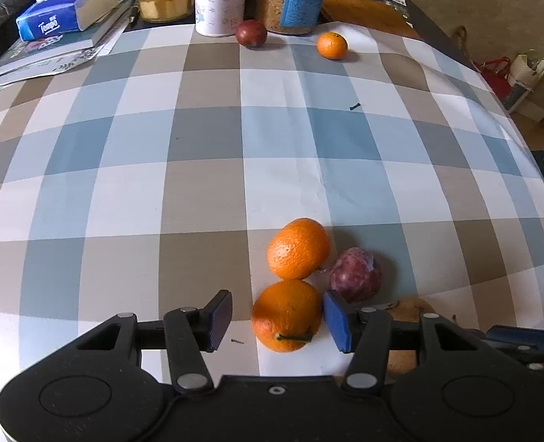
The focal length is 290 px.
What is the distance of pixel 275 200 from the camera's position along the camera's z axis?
21.9cm

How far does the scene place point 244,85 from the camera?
273mm

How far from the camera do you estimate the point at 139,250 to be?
7.44 inches

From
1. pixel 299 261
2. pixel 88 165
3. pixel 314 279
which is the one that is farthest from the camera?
pixel 88 165

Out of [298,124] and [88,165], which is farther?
[298,124]

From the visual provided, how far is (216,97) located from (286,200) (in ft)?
0.43

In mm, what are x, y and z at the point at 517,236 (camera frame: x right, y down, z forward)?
(282, 16, 240)

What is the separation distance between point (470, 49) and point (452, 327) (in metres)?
2.15

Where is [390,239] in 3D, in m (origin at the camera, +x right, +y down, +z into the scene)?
(0.095, 0.014, 0.217)

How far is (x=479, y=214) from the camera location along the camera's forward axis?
0.24m

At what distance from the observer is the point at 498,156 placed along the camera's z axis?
0.962ft

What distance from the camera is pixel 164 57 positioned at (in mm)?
286

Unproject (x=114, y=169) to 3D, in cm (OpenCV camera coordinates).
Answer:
(-13.3, -4.4, 21.4)

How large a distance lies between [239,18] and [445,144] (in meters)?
0.30

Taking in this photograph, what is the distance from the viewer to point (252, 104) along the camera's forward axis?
26.1 centimetres

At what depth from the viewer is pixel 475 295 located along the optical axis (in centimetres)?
20.4

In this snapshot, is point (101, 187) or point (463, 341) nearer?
point (463, 341)

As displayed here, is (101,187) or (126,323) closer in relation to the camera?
(126,323)

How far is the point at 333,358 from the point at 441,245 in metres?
0.14

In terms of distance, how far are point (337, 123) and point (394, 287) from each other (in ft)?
0.53

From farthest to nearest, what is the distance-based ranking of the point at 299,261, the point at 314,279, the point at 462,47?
the point at 462,47, the point at 314,279, the point at 299,261

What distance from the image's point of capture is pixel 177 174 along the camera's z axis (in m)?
0.22

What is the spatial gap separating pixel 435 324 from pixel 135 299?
0.577ft
